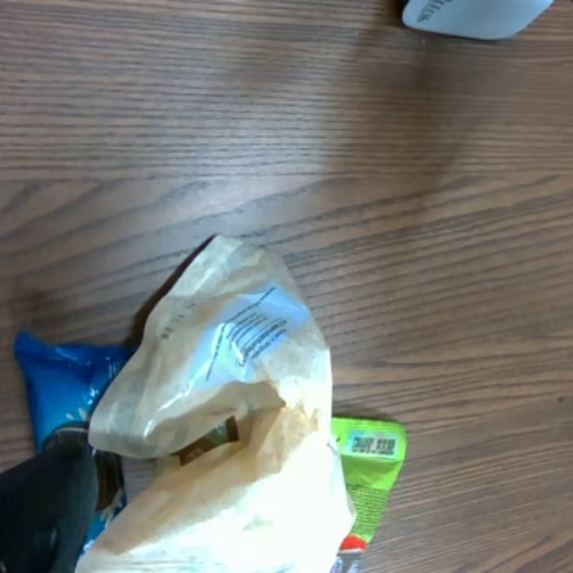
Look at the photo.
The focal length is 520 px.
<question>How far across, left or right, is the green packet from the jaws? Measure in millimeters. Answer in a sentence.</question>
<answer>The horizontal offset in the image from the tool tip to the green packet is 7mm right.</answer>
<question>find the forward offset of the green packet from the fingertips along the tool axis
Measure in millimeters. Answer in a sentence.</question>
<answer>Along where the gripper points, the separation between its tips and the green packet is 186mm.</answer>
